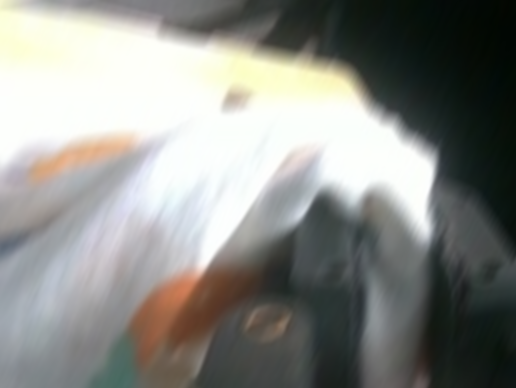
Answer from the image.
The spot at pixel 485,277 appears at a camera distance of 7.6 centimeters.
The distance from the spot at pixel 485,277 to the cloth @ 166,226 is 5.4 centimeters.
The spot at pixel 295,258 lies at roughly 8.3 centimeters from the camera.
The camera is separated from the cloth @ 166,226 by 10.4 centimeters.
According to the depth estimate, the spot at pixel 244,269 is 9.9 centimeters from the camera.
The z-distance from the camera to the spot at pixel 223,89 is 59.2 centimeters.
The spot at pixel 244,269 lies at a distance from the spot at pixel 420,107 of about 146.0 centimeters.
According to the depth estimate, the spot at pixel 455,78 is 139.2 centimeters from the camera.
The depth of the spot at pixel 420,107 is 147.5 centimeters.
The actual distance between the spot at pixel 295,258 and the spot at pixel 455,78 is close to 142.6 centimeters.
